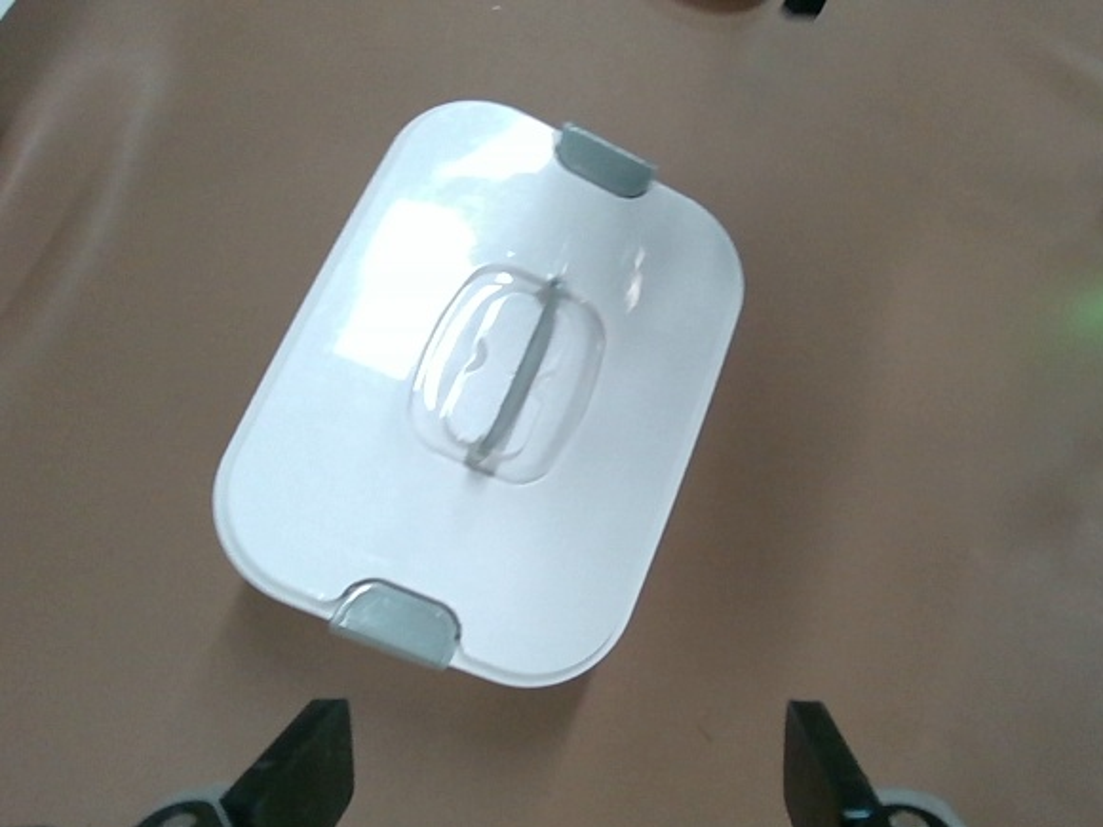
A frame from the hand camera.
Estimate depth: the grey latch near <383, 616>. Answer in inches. 15.2
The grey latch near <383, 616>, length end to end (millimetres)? 63
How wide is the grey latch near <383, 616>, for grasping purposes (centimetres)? 3.2
